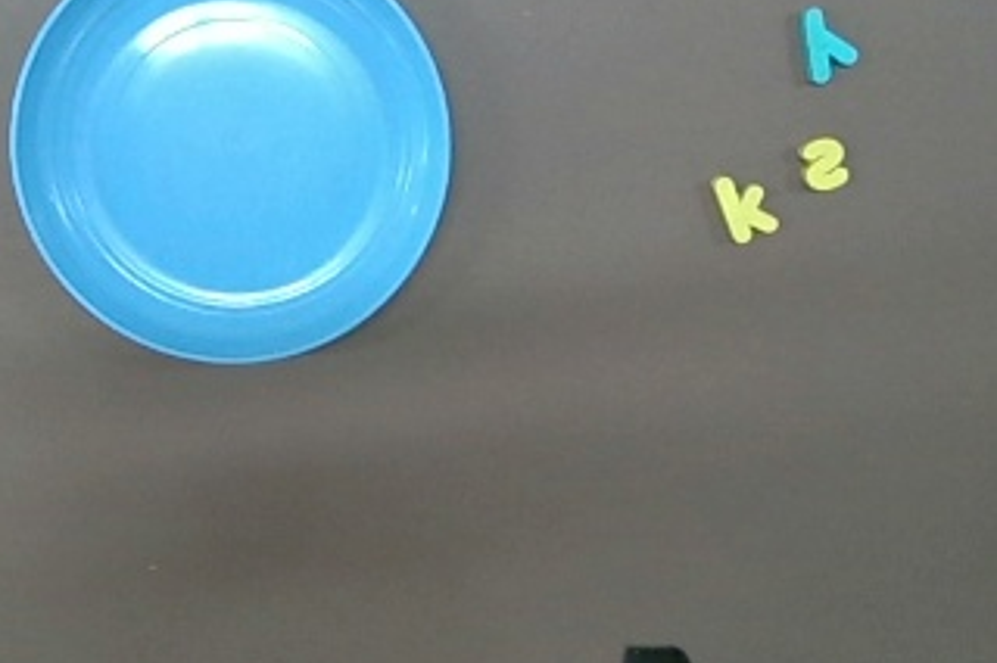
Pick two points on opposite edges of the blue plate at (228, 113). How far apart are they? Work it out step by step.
Physical size ≈ 19.7 cm
Edge pixels: (36, 241), (426, 46)
Size in the image = sqrt((426 - 36)^2 + (241 - 46)^2) = 436 px
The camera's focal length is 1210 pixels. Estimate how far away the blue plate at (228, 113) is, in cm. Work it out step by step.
Depth = focal length * physical size / size in the image = 1210 * 19.7 / 436 = 54.7 cm
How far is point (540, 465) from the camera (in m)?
0.589
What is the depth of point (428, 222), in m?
0.549
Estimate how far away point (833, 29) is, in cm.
56.1
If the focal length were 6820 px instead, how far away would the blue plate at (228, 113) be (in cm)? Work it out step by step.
Depth = focal length * physical size / size in the image = 6820 * 19.7 / 436 = 308.2 cm
